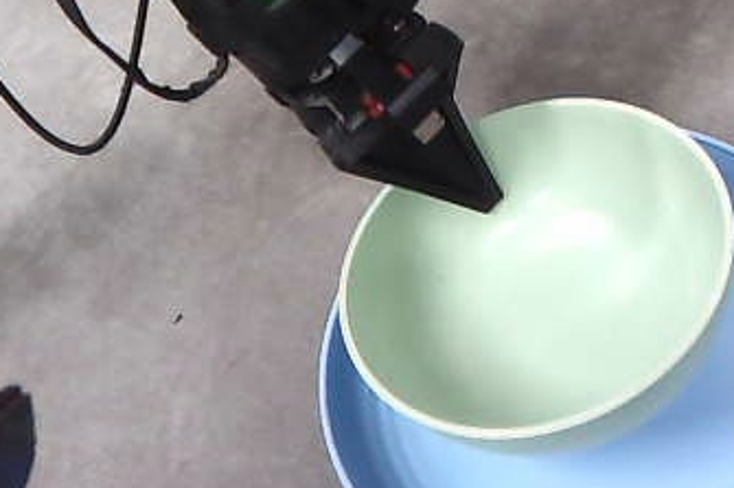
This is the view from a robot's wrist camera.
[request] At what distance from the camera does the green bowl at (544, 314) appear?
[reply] 365 mm
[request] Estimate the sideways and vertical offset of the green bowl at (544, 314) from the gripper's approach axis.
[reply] right 55 mm and down 107 mm
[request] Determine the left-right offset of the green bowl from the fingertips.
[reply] right 55 mm
